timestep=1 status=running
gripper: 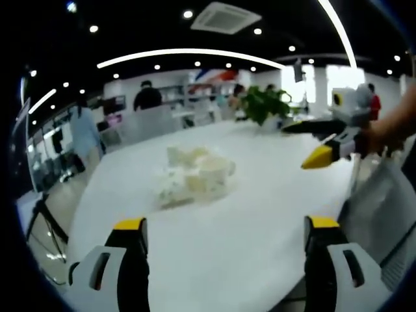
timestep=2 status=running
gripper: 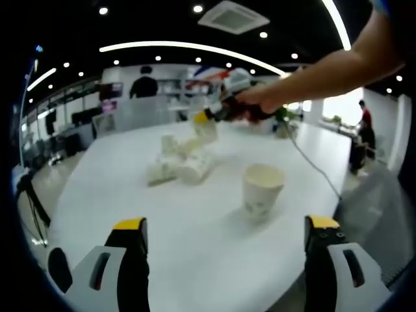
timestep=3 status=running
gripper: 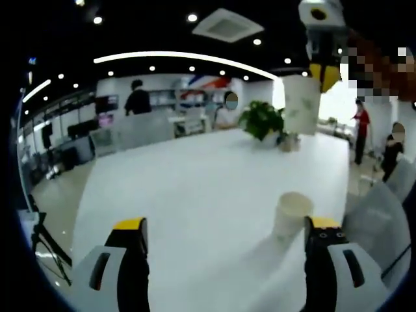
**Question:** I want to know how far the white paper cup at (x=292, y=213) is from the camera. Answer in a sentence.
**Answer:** From the lens, the white paper cup at (x=292, y=213) is about 20.4cm away.

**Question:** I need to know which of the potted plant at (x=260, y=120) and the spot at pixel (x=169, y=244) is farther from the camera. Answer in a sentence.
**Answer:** Of the potted plant at (x=260, y=120) and the spot at pixel (x=169, y=244), the more remote from the camera is the potted plant at (x=260, y=120).

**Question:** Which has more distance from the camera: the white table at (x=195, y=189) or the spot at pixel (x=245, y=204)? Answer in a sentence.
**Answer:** Between the white table at (x=195, y=189) and the spot at pixel (x=245, y=204), the one that lies farther from the camera is the white table at (x=195, y=189).

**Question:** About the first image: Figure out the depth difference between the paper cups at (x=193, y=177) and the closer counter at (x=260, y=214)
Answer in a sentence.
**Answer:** From the viewpoint, the paper cups at (x=193, y=177) are farther than the counter at (x=260, y=214) by approximately 7.1cm.

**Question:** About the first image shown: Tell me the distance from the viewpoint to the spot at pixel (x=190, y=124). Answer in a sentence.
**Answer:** The camera sees the spot at pixel (x=190, y=124) at a depth of 295.2cm.

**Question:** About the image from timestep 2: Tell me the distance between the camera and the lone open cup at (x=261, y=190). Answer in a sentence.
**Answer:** The distance between the camera and the lone open cup at (x=261, y=190) comes out to 19.1cm.

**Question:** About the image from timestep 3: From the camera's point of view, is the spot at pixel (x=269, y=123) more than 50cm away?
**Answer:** Yes

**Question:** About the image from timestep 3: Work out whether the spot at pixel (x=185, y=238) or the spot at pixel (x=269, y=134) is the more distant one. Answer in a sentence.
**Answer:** Seen from the camera, of the spot at pixel (x=185, y=238) and the spot at pixel (x=269, y=134) the further one is the spot at pixel (x=269, y=134).

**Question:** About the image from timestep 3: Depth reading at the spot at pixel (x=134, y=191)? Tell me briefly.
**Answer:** The spot at pixel (x=134, y=191) sits 41.8cm from the camera.

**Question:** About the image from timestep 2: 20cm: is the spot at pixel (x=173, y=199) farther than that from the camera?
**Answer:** Yes

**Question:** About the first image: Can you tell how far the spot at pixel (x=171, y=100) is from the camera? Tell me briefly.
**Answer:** The depth of the spot at pixel (x=171, y=100) is 458.8cm.

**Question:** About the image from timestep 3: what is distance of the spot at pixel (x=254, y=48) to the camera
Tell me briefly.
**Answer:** The depth of the spot at pixel (x=254, y=48) is 320.7cm.

